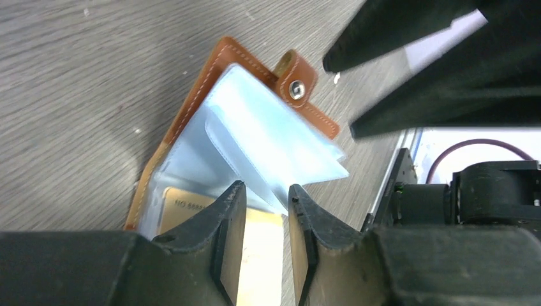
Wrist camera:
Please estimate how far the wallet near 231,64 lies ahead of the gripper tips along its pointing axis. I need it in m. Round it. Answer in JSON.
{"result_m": 0.03}
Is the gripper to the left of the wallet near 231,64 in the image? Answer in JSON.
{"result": false}
